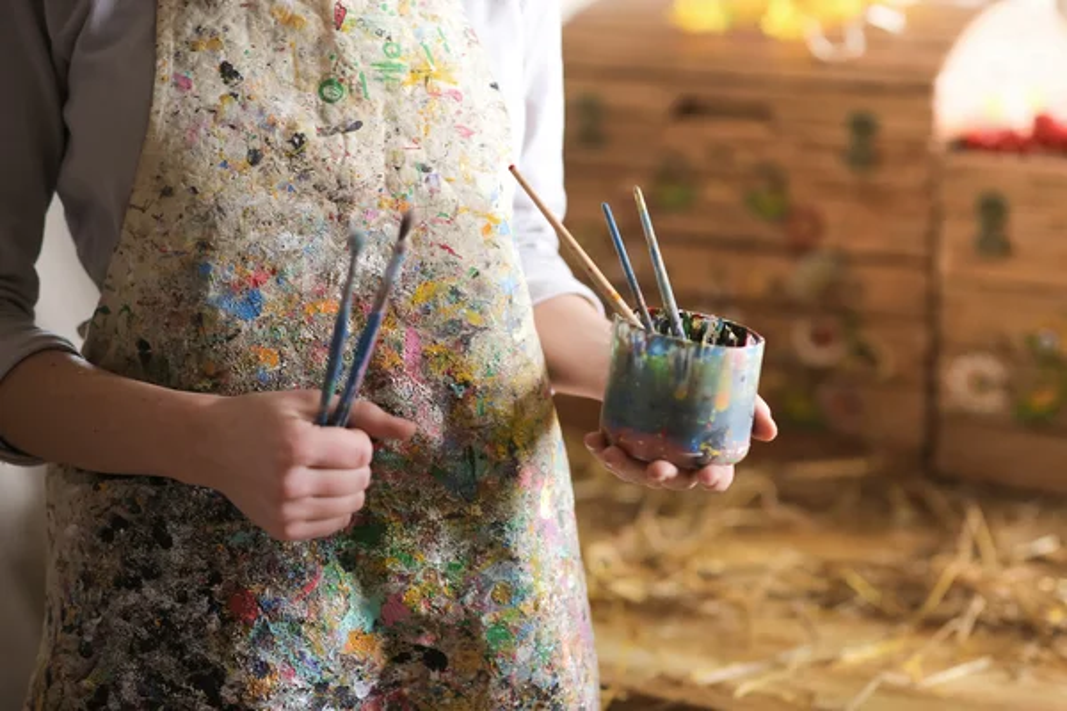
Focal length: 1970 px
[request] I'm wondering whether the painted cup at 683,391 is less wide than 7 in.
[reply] Yes.
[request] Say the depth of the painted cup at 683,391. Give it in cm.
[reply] 100.8 cm.
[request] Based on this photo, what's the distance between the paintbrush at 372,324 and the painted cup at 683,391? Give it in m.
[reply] 0.184 m.
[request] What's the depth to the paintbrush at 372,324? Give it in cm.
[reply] 90.8 cm.
